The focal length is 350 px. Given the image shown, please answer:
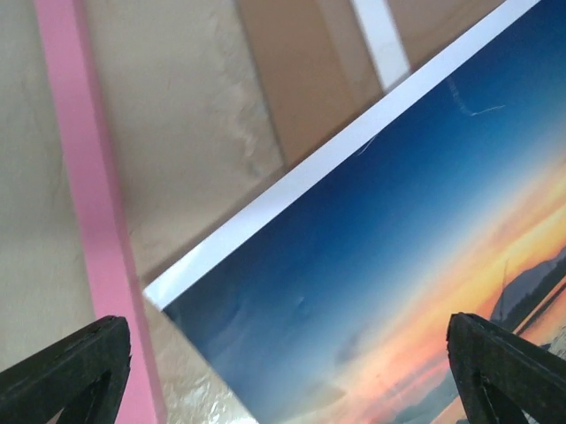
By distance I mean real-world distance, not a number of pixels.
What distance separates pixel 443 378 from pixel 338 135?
0.579 feet

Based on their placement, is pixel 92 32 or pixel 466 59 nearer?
pixel 92 32

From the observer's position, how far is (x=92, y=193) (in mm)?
191

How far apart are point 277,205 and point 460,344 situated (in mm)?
149

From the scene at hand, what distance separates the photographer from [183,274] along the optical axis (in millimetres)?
211

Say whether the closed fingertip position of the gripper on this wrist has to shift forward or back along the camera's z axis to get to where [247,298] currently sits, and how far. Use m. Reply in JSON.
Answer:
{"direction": "forward", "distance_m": 0.120}

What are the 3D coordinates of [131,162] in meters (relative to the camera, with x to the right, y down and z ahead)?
(-0.095, -0.031, 0.214)

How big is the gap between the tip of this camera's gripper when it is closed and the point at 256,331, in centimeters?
12.8

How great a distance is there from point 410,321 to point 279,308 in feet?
0.289

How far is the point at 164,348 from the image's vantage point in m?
0.207

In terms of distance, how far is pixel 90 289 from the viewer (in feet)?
0.668

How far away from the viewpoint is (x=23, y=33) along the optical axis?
0.212 meters

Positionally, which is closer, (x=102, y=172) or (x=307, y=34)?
(x=102, y=172)

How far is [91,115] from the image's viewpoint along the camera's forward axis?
195 mm

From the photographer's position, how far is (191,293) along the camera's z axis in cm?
21.1

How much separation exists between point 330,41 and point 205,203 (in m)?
0.142

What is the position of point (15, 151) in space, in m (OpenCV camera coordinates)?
(-0.161, -0.037, 0.205)

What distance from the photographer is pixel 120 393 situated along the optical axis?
9.2 cm

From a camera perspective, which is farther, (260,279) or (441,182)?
(441,182)

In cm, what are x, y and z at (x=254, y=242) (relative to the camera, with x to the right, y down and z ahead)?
(-1.9, 1.9, 21.8)

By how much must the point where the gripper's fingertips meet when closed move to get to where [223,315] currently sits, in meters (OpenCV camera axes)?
(-0.039, 0.030, 0.118)

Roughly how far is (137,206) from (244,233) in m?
0.068

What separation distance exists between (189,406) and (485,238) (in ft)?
0.740

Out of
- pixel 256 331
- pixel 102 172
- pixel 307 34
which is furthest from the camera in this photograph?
pixel 307 34

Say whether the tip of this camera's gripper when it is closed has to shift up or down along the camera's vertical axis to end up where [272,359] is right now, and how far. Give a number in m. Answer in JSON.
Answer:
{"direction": "down", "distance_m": 0.058}

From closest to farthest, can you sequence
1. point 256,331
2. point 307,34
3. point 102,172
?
point 102,172
point 256,331
point 307,34

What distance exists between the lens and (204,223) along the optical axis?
21.8 cm
